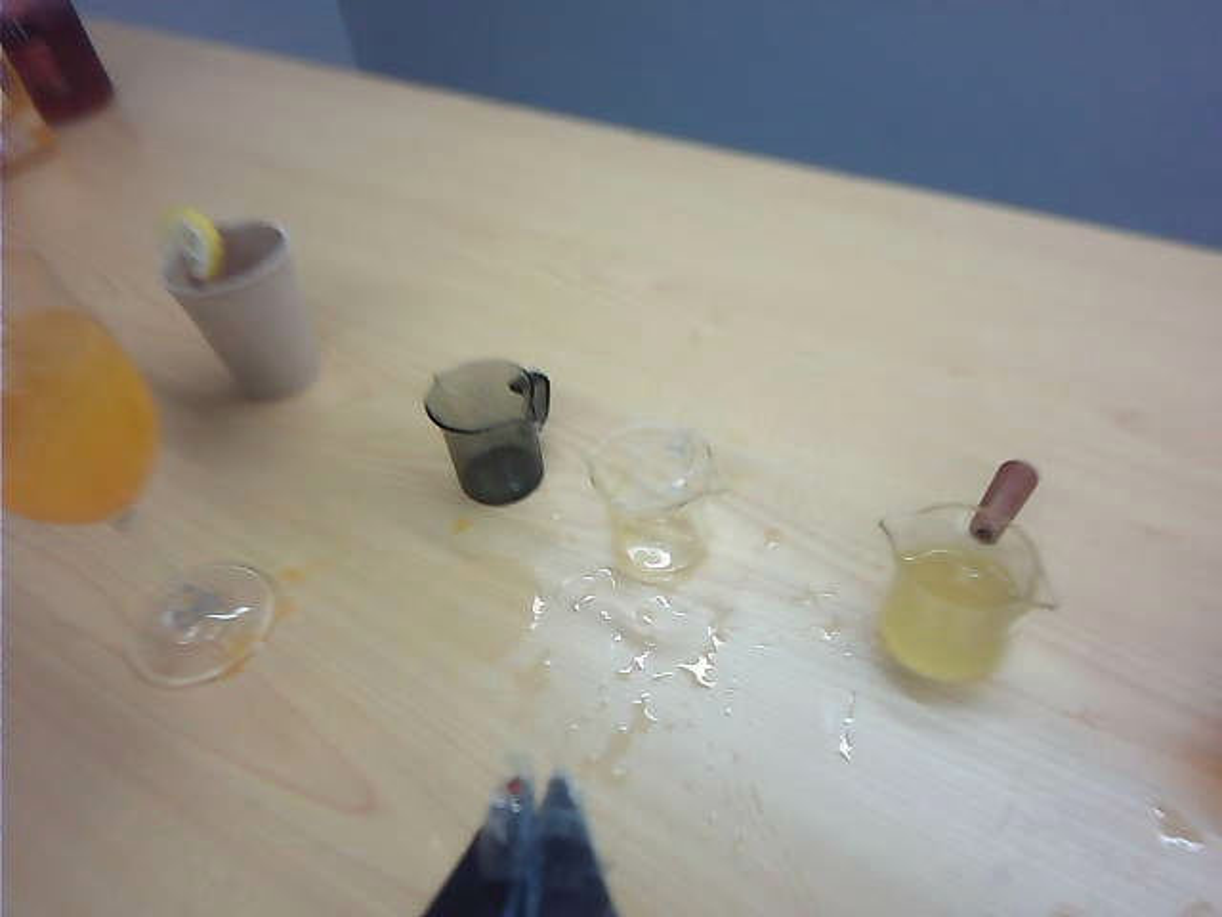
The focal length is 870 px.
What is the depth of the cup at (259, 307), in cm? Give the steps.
True size ≈ 8.9 cm
Opposite edges: (226, 260), (312, 379)
Size in pixels = √((312 - 226)² + (379 - 260)²) = 147 px
Depth = focal length · true size / size in pixels = 870 · 8.9 / 147 = 52.7 cm
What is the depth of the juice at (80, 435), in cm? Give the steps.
True size ≈ 8.0 cm
Opposite edges: (80, 314), (80, 522)
Size in pixels = 522 - 314 = 208 px
Depth = focal length · true size / size in pixels = 870 · 8.0 / 208 = 33.5 cm
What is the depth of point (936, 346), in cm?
53.9
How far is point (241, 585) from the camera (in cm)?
45.5
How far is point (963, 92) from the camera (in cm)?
151.3
